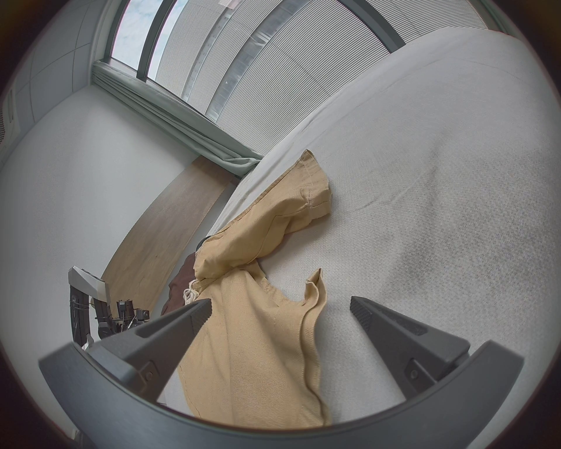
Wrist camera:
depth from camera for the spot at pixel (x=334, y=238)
Close to 12.8 cm.

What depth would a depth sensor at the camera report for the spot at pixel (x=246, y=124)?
Approximately 105.6 cm.

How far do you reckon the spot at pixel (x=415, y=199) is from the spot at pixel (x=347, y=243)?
Close to 6.0 cm.

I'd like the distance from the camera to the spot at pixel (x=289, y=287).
Approximately 13.8 cm.

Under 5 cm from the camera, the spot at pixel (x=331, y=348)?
no

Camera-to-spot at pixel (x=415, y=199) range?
I'd say 8.3 cm.

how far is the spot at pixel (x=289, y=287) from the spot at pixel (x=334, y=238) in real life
Approximately 6.2 cm.

